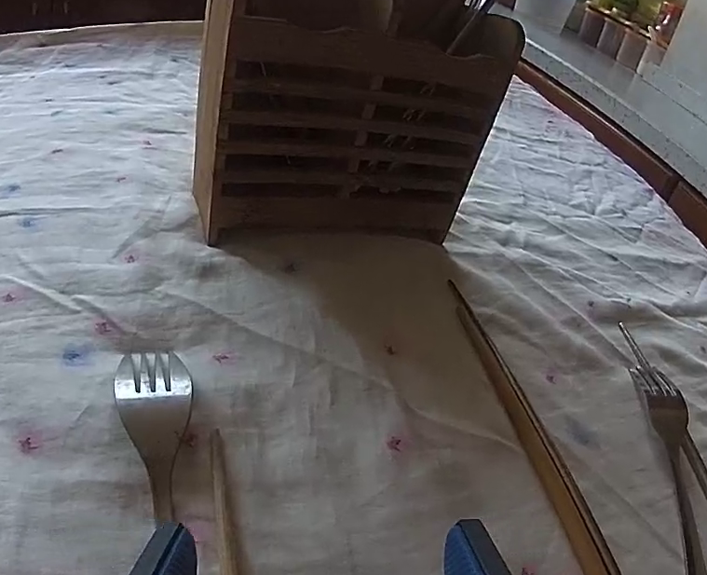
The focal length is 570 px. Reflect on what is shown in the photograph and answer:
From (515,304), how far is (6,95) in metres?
0.407

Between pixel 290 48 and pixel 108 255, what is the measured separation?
0.418ft

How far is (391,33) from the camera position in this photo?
0.806 ft

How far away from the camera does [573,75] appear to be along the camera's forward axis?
0.721 metres

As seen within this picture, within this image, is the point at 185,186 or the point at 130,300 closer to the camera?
the point at 130,300

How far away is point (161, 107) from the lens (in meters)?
0.402

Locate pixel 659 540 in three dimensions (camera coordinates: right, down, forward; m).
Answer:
(0.136, 0.103, 0.208)

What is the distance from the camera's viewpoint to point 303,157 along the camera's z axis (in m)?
0.276

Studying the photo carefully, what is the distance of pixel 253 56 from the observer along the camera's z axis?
0.232 m

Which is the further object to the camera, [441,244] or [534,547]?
[441,244]

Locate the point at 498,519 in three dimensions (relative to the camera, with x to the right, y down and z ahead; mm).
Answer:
(56, 85, 198)

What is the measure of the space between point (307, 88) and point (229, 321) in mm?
111

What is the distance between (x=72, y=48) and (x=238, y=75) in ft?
1.113

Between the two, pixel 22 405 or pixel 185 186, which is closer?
pixel 22 405

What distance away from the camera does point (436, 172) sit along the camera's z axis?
0.312 meters

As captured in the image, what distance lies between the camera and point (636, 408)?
10.74 inches

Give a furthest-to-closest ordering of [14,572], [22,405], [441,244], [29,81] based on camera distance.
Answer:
[29,81] > [441,244] > [22,405] > [14,572]

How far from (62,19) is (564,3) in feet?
3.380

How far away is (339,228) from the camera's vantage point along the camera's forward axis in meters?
0.314

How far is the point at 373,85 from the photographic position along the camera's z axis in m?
0.262

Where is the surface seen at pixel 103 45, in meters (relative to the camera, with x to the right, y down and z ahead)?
(-0.227, -0.239, 0.475)

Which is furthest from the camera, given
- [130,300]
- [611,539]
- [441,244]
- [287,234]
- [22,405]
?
[441,244]

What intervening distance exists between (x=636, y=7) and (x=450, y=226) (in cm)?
118.1
